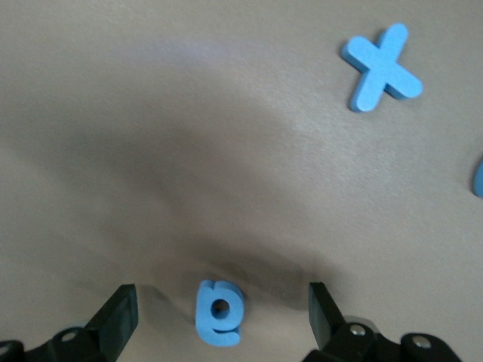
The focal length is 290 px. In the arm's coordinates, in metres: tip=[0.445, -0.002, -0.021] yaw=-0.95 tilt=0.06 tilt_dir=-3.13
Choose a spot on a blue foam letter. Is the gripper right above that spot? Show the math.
Blue foam letter: pixel (220, 311)
Spot straight below the gripper: (223, 288)
Offset right in the image ≈ -0.001 m
Offset up in the image ≈ -0.004 m
Image right, in the arm's axes = (cos(yaw), sin(yaw)) = (cos(-0.95), sin(-0.95)) = (0.582, -0.813)
Image up, in the arm's axes = (-sin(yaw), cos(yaw)) = (0.813, 0.582)
Move = offset right · image right + offset up · image up = -0.001 · (0.582, -0.813) + (-0.004) · (0.813, 0.582) = (-0.004, -0.002) m
Target = tip + move = (0.445, -0.002) + (-0.004, -0.002) = (0.441, -0.004) m
Length of the move = √((-0.004)² + (-0.002)²) = 0.004 m
Lined up (within 0.02 m)? 0.004 < 0.02, so yes
